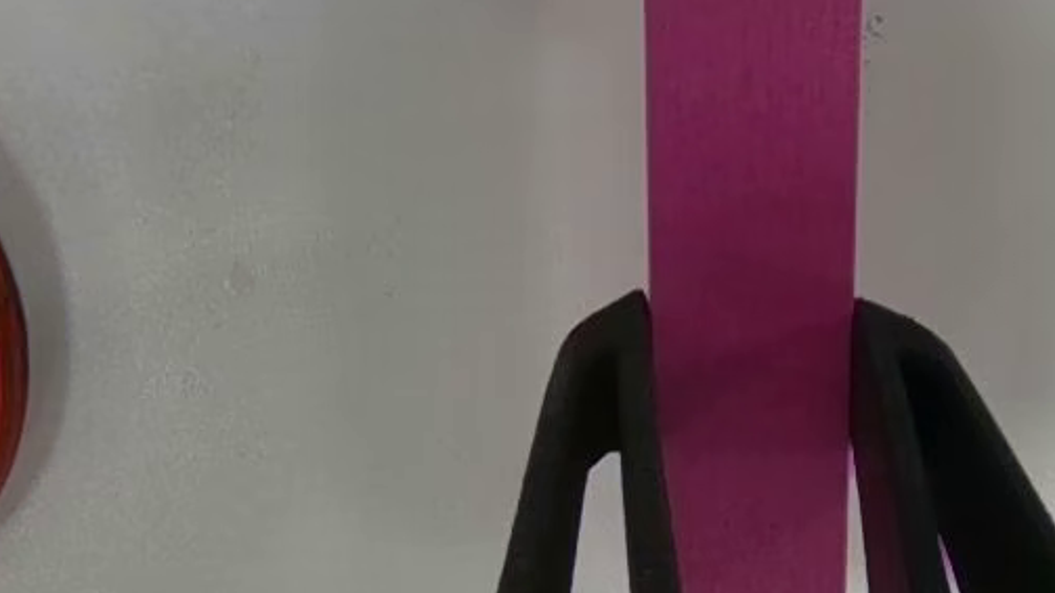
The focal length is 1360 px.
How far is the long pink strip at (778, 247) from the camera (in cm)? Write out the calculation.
Actual size ≈ 1.7 cm
Endpoints: (649, 247), (854, 247)
Apparent size = 854 - 649 = 205 px
Depth = focal length · actual size / apparent size = 1360 · 1.7 / 205 = 11.3 cm
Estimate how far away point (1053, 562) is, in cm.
9.5
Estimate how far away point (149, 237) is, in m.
0.147
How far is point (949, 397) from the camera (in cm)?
11.3
